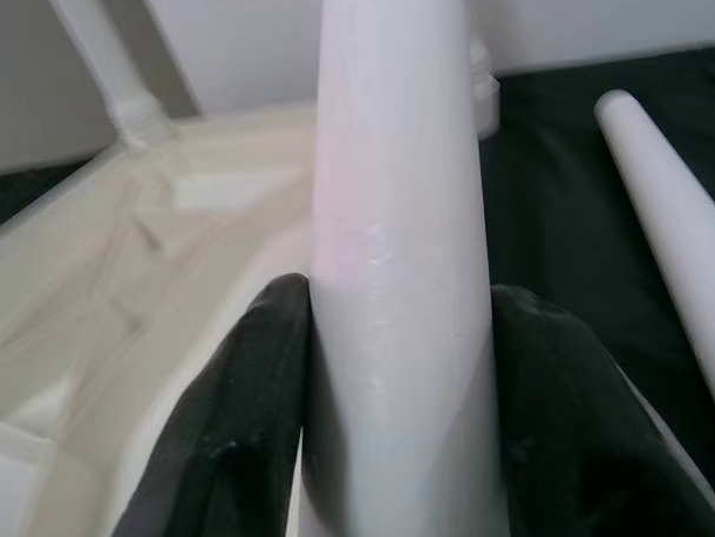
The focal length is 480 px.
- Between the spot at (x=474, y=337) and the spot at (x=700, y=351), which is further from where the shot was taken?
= spot at (x=700, y=351)
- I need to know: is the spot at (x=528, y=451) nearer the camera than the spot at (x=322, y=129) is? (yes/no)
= Yes.
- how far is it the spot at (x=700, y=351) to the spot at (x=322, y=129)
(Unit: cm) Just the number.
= 14.6
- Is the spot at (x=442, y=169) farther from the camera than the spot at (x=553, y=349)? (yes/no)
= Yes.
